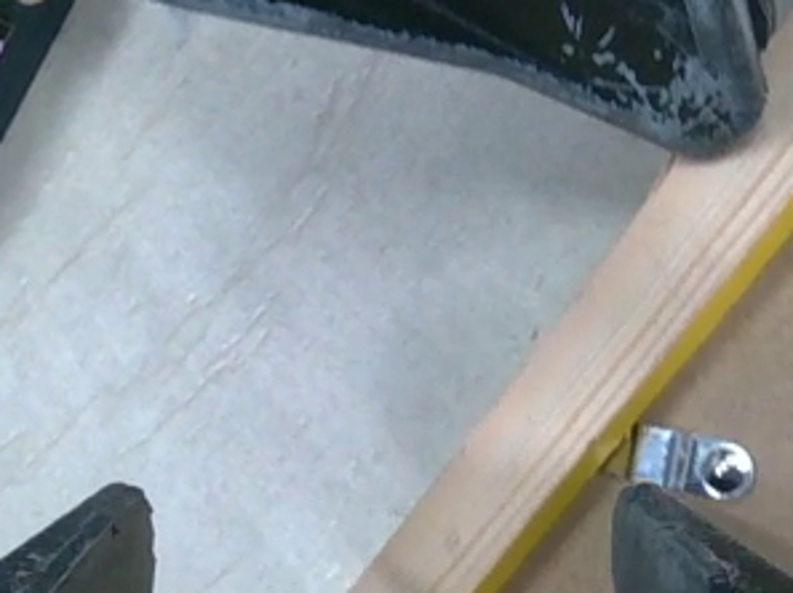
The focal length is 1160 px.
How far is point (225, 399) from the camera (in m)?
0.213
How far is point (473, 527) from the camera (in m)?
0.159
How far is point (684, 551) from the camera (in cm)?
11.6
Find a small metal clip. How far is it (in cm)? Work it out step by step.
Position in the image: (684, 463)
Opposite edges: (629, 451), (755, 476)
Apparent size = sqrt((755 - 629)^2 + (476 - 451)^2) = 128 px
True size: about 1.6 cm
Distance = focal length * true size / apparent size = 1160 * 1.6 / 128 = 14.5 cm
